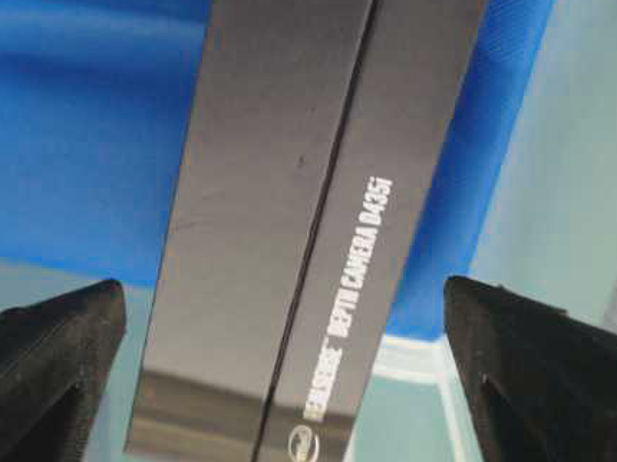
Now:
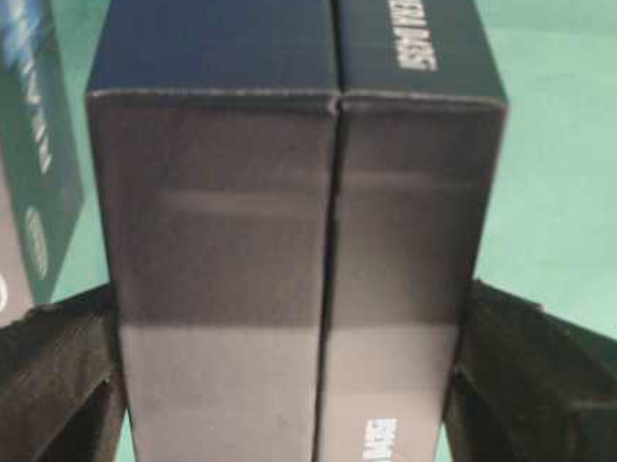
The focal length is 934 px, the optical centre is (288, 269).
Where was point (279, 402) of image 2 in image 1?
out of view
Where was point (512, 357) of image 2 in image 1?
on the gripper
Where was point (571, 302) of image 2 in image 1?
out of view
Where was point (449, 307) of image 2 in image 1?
moved
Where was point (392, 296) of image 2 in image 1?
out of view
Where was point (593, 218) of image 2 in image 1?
out of view
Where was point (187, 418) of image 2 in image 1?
out of view
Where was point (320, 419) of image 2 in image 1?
out of view
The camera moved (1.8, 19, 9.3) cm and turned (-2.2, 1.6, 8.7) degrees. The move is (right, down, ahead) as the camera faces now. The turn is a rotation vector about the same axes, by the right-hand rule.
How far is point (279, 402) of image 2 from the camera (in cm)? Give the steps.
In image 1: out of view, so can't triangulate
Estimated depth ~ 14.4 cm
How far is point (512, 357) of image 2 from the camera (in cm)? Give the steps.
In image 1: it moves with the camera, so can't triangulate
Estimated depth ~ 11.9 cm
